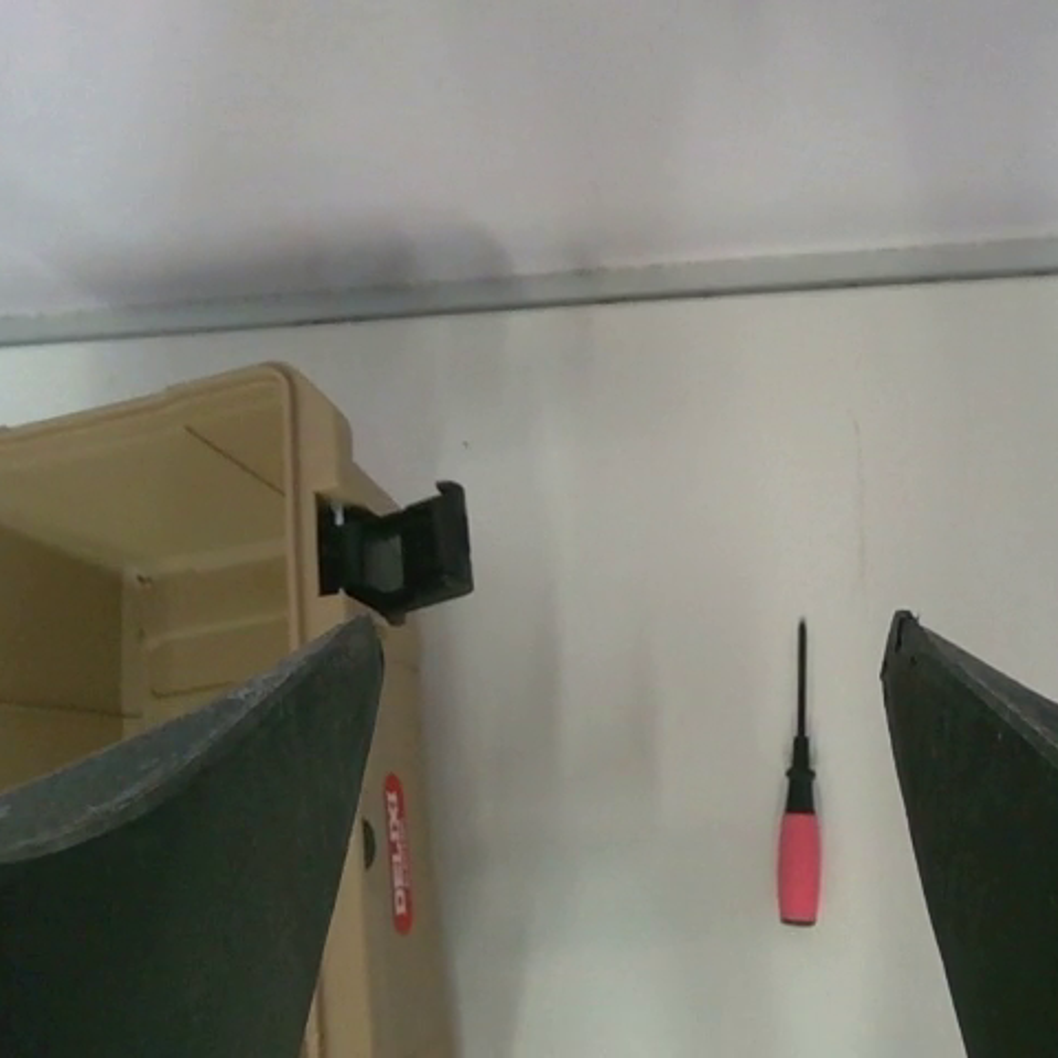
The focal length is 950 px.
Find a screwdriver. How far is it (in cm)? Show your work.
Location: (799, 854)
Endpoints: (799, 627), (799, 924)
Apparent size = 924 − 627 = 297 px
True size ≈ 15.8 cm
Distance = focal length × true size / apparent size = 950 × 15.8 / 297 = 50.5 cm
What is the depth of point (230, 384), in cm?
45.0
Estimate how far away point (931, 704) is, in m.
0.124
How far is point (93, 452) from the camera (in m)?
0.466
